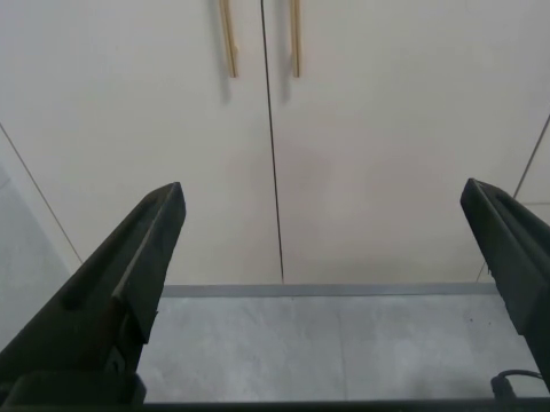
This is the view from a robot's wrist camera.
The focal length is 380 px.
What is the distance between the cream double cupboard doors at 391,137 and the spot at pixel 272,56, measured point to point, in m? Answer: Approx. 0.216 meters.
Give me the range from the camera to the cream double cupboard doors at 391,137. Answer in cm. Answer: Approx. 56.3 centimeters.
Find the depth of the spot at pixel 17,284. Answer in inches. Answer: Approx. 26.2 inches.
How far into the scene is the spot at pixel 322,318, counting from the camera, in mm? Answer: Approx. 850 millimeters.
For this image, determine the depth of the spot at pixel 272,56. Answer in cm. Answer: Approx. 49.7 centimeters.
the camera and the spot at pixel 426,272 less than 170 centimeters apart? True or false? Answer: True.
